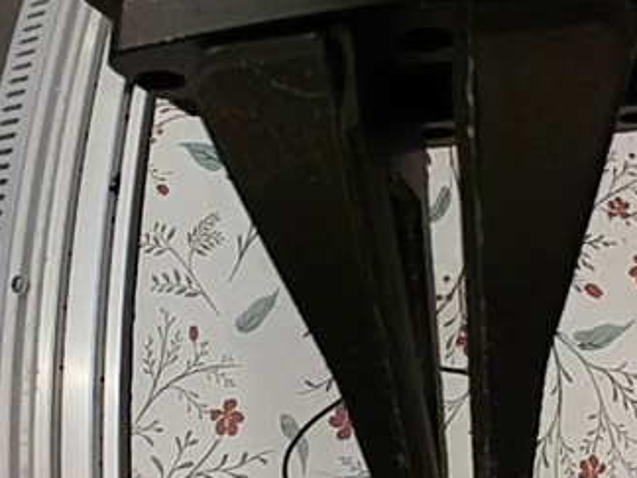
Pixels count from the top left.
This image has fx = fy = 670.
* **the spot at pixel (x=268, y=209) depth estimate (m):** 0.086
* **the spot at pixel (x=211, y=56)/the spot at pixel (x=191, y=343) closer to camera:** spot at pixel (x=211, y=56)
* **far object the spot at pixel (x=502, y=321) vs the spot at pixel (x=8, y=435):** spot at pixel (x=8, y=435)
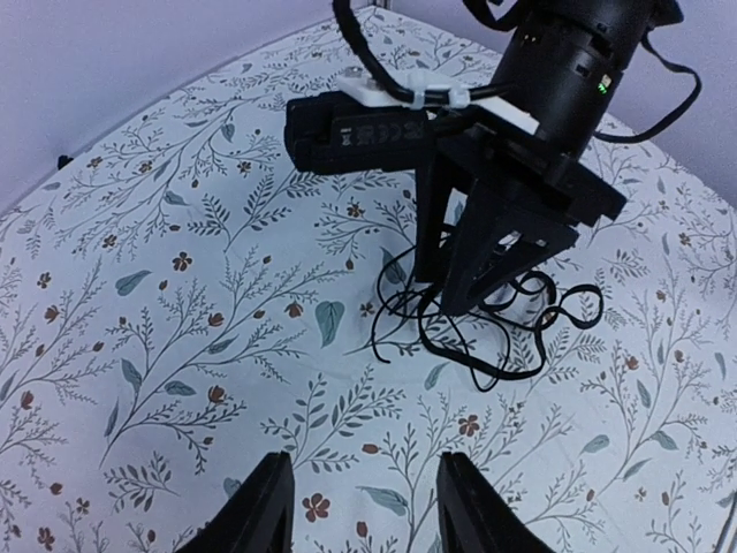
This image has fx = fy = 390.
* **the spot at pixel (x=263, y=29) depth estimate (m):** 0.479
* **the spot at pixel (x=259, y=492)/the spot at pixel (x=349, y=370) closer to camera:** spot at pixel (x=259, y=492)
* **far object the spot at pixel (x=480, y=229) vs the spot at pixel (x=253, y=413):** spot at pixel (x=253, y=413)
